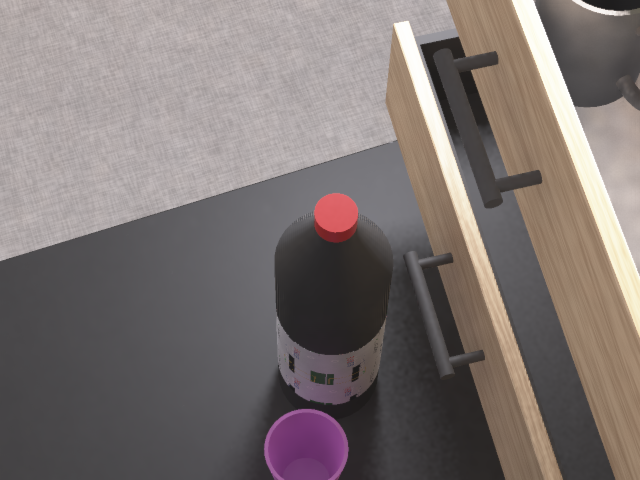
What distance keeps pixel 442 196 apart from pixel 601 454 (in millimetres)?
227

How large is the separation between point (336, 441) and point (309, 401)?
0.060 metres

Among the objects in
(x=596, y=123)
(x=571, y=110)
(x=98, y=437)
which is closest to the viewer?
(x=571, y=110)

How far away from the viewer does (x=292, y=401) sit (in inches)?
48.50

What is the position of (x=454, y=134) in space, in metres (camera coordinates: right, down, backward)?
(0.112, -0.088, -1.183)

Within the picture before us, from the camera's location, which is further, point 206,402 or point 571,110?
point 206,402

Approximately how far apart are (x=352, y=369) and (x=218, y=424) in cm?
16.1

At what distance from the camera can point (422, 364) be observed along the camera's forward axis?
1260mm

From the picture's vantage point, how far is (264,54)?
2415 mm

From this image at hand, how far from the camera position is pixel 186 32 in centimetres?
243.3

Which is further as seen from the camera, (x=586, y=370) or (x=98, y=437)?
(x=98, y=437)

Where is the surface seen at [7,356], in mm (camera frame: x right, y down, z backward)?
(-277, 103, -1258)

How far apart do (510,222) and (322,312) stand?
0.676 feet

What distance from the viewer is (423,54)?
112.5 centimetres

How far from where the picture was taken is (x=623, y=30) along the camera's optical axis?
2.636 ft

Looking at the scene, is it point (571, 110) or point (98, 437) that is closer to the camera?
point (571, 110)

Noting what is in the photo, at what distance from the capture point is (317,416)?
1.144 metres

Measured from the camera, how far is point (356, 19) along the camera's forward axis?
8.033 ft

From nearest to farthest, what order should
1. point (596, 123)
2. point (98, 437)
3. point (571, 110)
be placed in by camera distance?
point (571, 110), point (596, 123), point (98, 437)

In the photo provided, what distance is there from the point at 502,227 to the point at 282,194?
26.3cm

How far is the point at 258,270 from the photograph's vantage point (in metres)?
1.298

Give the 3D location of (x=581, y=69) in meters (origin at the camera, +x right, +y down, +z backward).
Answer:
(0.155, -0.101, -0.842)

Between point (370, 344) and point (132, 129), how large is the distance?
4.310 ft
